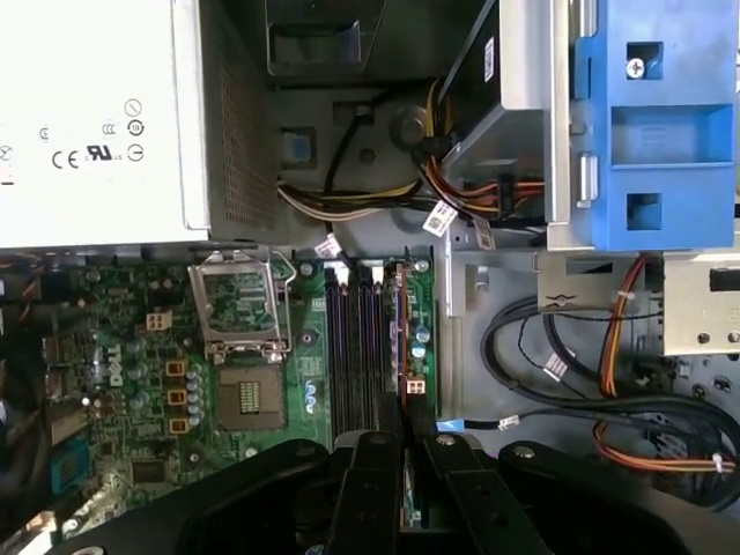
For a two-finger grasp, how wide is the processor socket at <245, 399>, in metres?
Around 0.042 metres across.
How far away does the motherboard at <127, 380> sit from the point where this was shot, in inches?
11.3 inches or so.
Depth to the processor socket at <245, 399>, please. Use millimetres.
Roughly 290 millimetres.
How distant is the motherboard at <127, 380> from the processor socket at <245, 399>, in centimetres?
7.6 centimetres
